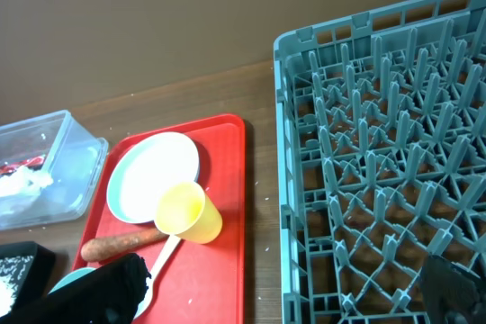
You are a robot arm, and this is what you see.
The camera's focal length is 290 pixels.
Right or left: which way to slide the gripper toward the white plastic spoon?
left
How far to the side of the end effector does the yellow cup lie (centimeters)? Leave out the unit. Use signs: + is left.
15
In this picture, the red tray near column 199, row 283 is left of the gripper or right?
left
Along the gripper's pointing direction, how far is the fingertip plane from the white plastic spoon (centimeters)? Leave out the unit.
26
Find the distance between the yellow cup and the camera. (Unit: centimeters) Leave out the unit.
42
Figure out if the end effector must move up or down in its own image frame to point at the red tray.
down
